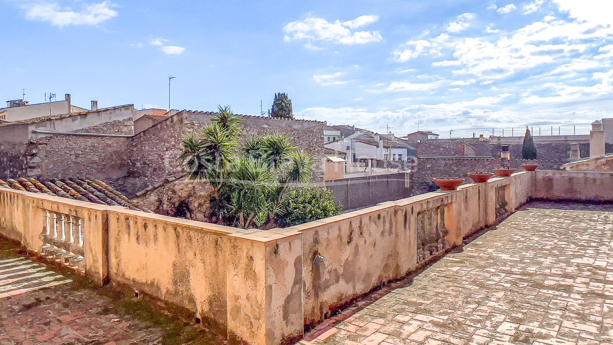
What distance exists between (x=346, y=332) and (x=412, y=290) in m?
1.20

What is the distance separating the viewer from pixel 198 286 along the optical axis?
9.77ft

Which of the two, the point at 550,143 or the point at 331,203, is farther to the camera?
the point at 550,143

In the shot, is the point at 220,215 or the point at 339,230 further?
the point at 220,215

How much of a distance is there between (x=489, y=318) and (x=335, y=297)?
128 centimetres

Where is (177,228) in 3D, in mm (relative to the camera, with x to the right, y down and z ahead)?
(-1072, 461, 3114)

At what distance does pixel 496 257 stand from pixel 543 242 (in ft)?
4.90

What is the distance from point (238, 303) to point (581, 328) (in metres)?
2.68

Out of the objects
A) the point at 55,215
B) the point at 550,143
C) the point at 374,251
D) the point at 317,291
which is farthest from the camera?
the point at 550,143

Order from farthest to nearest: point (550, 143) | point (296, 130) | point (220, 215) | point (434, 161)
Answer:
point (550, 143), point (434, 161), point (296, 130), point (220, 215)

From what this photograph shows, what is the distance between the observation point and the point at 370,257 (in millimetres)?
3749

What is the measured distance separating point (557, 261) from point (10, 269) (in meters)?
6.77

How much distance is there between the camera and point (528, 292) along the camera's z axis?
12.9ft

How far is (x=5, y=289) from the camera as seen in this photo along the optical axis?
3795mm

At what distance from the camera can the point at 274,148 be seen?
14.9 meters

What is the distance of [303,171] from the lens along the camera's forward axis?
1494 cm

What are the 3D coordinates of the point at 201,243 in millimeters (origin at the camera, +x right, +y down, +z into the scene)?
(-813, 542, 2923)

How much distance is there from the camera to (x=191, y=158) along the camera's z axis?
1370cm

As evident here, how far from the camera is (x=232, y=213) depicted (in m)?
13.7

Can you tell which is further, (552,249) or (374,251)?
(552,249)

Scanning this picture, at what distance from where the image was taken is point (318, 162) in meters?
20.9

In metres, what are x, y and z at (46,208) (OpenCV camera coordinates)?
(-3.34, 0.45, 4.76)

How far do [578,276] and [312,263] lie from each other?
3.36 m
